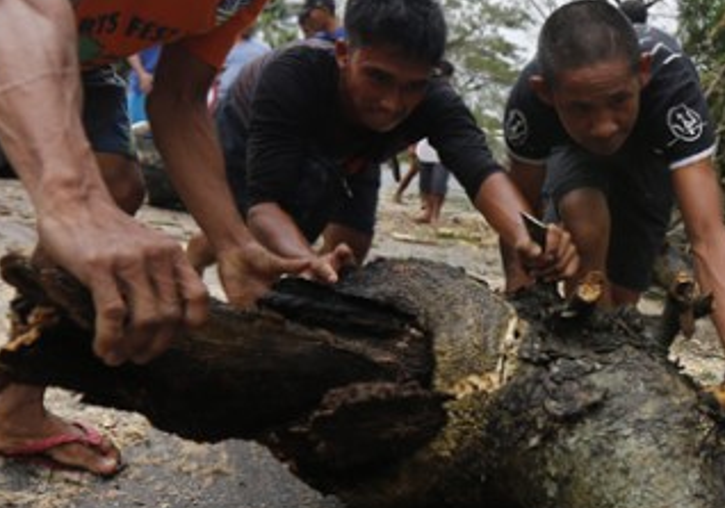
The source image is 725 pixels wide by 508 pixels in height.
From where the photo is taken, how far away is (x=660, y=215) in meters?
3.02

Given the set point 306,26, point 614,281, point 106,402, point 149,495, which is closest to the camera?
point 106,402

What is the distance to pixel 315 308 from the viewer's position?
60.8 inches

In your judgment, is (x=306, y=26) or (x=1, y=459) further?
(x=306, y=26)

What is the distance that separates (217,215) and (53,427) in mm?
618

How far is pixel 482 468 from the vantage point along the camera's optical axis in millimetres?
1486

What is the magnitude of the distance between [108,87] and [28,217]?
421 centimetres

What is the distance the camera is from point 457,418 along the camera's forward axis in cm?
151

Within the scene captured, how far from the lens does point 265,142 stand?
2605 millimetres

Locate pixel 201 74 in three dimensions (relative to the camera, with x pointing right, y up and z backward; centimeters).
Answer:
(-41, 48, -218)

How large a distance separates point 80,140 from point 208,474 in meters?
1.11

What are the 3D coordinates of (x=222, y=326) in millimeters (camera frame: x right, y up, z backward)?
(-222, -117, -1369)

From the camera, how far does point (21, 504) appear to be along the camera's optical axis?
1.81 m

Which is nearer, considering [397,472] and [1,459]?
[397,472]

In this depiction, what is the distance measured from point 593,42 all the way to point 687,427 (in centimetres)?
128

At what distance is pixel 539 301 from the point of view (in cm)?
170

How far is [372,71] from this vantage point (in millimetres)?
2364

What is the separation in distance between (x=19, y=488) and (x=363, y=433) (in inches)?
33.7

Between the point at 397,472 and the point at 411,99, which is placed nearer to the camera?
the point at 397,472

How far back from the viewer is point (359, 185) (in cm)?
314

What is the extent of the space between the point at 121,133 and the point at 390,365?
106 cm

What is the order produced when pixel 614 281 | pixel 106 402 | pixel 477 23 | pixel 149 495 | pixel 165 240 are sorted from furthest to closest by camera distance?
pixel 477 23, pixel 614 281, pixel 149 495, pixel 106 402, pixel 165 240

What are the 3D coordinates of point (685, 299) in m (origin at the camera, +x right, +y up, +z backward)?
(0.87, -0.12, -2.07)
